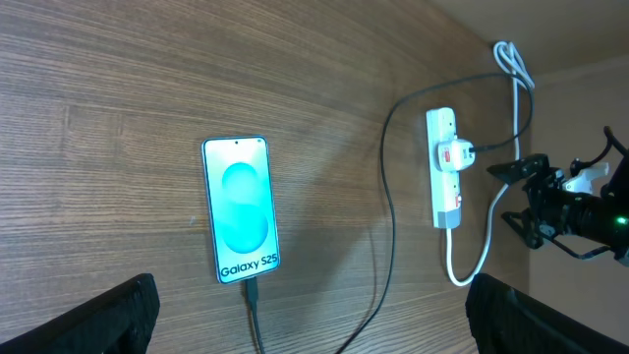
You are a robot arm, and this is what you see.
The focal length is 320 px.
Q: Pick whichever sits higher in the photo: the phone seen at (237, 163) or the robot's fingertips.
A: The phone seen at (237, 163)
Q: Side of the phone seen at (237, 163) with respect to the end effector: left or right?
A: Left
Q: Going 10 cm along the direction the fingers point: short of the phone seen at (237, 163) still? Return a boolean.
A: True
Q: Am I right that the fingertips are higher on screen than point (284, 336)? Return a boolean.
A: True
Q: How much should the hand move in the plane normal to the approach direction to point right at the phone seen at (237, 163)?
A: 8.0 cm to the left and 6.0 cm down
